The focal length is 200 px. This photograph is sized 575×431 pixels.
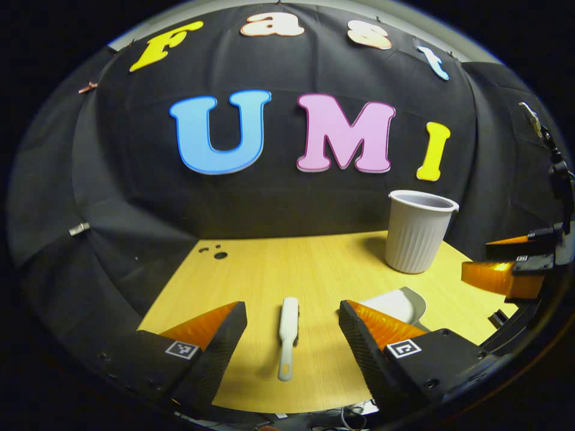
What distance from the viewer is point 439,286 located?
418 mm

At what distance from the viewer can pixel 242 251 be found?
2.469ft

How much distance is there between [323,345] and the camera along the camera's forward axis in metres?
0.315

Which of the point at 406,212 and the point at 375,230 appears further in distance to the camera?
the point at 375,230

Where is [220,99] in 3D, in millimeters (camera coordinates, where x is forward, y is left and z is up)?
(484, 216, 426)

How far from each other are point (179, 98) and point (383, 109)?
0.717 meters

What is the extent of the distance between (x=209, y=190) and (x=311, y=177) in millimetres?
376

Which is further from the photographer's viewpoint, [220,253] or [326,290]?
[220,253]

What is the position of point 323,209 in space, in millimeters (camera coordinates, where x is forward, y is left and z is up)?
(760, -146, 29)

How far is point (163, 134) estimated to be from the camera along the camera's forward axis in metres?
0.506

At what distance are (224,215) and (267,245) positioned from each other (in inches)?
8.94

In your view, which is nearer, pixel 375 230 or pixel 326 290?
pixel 326 290

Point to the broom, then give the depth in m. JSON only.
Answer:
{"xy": [287, 337], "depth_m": 0.303}

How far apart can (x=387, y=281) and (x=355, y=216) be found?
1.207 feet

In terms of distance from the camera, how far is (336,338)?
33.0cm

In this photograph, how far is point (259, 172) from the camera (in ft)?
2.145

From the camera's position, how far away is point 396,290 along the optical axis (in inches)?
17.40

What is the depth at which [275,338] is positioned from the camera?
34.5cm
